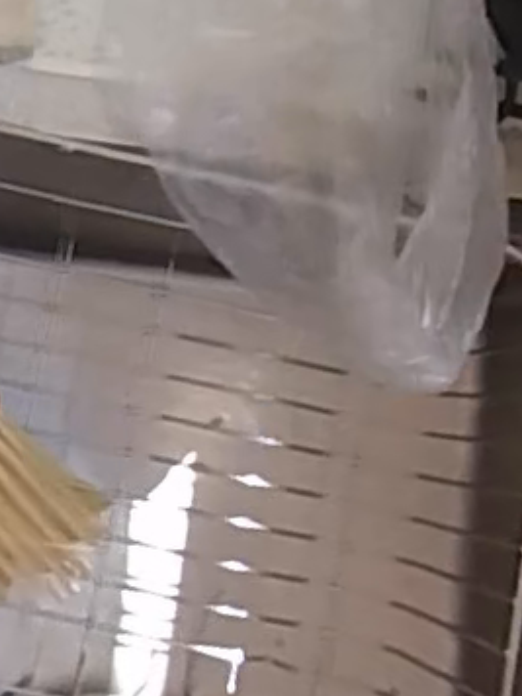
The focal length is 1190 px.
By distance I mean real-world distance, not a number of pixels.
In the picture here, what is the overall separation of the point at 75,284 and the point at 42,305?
16 mm

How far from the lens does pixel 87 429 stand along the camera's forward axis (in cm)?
48.5

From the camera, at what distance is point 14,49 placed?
406 mm

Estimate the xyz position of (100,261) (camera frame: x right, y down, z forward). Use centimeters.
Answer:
(-6.6, -3.6, 48.4)

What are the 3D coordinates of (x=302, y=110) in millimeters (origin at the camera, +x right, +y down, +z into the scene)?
(14, -80, 398)

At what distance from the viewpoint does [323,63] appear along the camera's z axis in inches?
15.62

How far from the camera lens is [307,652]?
1.628 feet

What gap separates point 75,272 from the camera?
19.05 inches

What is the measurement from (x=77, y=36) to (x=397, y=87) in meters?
0.12

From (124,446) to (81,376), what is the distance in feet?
0.11

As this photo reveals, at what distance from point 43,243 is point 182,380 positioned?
80 mm

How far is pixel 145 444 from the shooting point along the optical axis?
0.48 m

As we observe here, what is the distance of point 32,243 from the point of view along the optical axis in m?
0.48

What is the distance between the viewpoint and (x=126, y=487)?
489 millimetres

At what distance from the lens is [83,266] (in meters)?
0.48

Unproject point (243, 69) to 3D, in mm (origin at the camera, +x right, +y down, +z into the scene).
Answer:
(-6, -96, 404)
